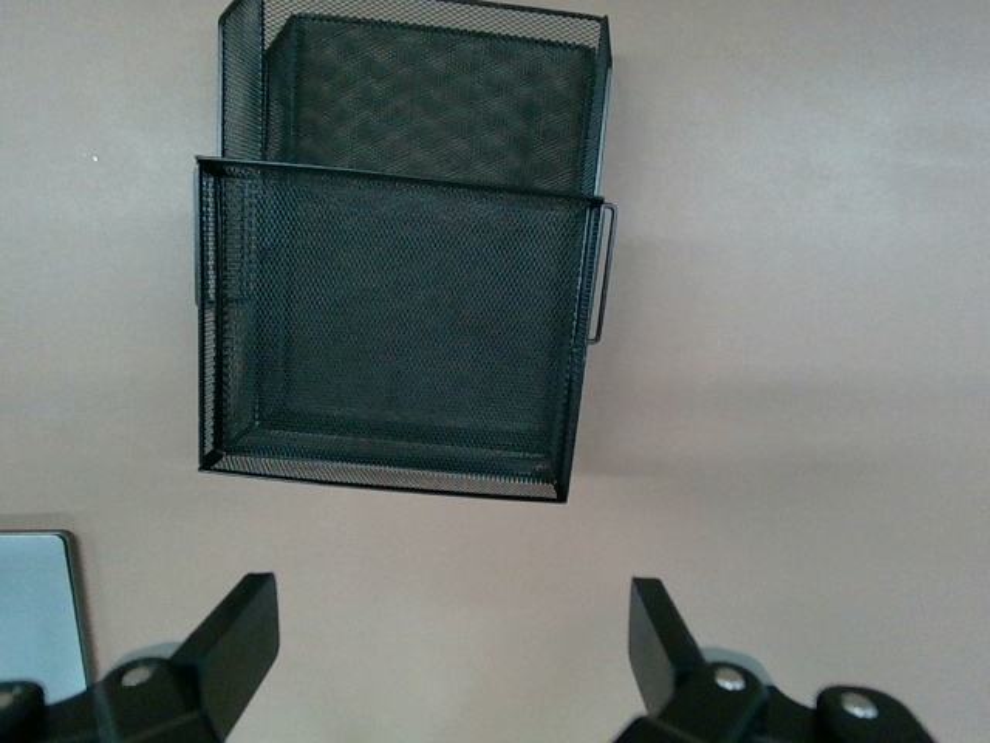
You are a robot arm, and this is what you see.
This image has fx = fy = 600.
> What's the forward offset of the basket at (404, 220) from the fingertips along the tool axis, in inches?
9.7 inches
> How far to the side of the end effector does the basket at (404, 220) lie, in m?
Left 0.049 metres
